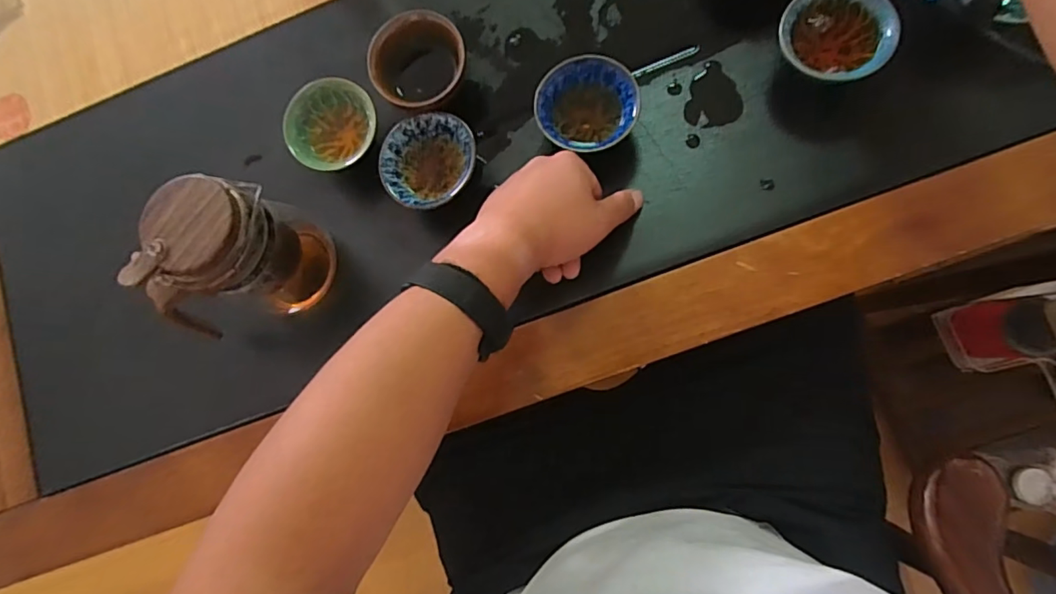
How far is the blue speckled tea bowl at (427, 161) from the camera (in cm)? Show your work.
Edge pixels: (378, 156), (477, 156)
Physical size ~ 8.8 cm
Size in pixels = 477 - 378 = 99 px
Focal length ~ 520 px
Distance = focal length * physical size / size in pixels = 520 * 8.8 / 99 = 46.2 cm
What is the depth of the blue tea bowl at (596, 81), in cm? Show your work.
Edge pixels: (533, 103), (640, 103)
Physical size ~ 9.3 cm
Size in pixels = 640 - 533 = 107 px
Distance = focal length * physical size / size in pixels = 520 * 9.3 / 107 = 45.2 cm
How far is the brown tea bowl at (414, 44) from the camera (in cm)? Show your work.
Edge pixels: (416, 9), (416, 111)
Physical size ~ 9.1 cm
Size in pixels = 111 - 9 = 102 px
Distance = focal length * physical size / size in pixels = 520 * 9.1 / 102 = 46.4 cm
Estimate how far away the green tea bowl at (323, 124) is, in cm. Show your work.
Edge pixels: (281, 125), (377, 125)
Physical size ~ 8.7 cm
Size in pixels = 377 - 281 = 96 px
Distance = focal length * physical size / size in pixels = 520 * 8.7 / 96 = 47.1 cm
